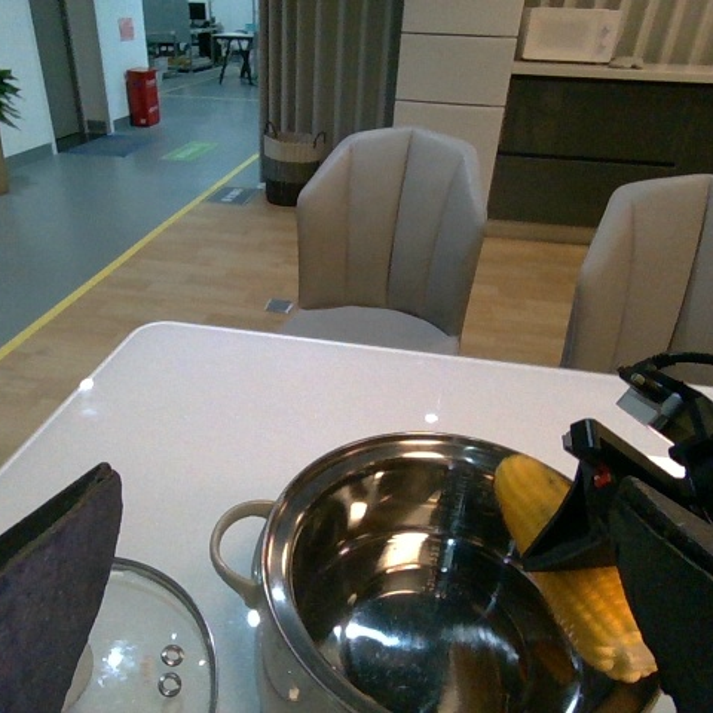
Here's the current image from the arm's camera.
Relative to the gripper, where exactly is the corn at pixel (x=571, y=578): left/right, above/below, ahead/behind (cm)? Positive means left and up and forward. (-11.9, -16.5, +12.0)
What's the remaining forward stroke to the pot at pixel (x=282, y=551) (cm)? 18.0
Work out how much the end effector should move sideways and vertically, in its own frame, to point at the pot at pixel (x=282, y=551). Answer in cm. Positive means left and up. (+2.5, -21.1)
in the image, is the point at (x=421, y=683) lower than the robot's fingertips yes
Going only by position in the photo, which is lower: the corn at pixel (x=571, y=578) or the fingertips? the corn at pixel (x=571, y=578)
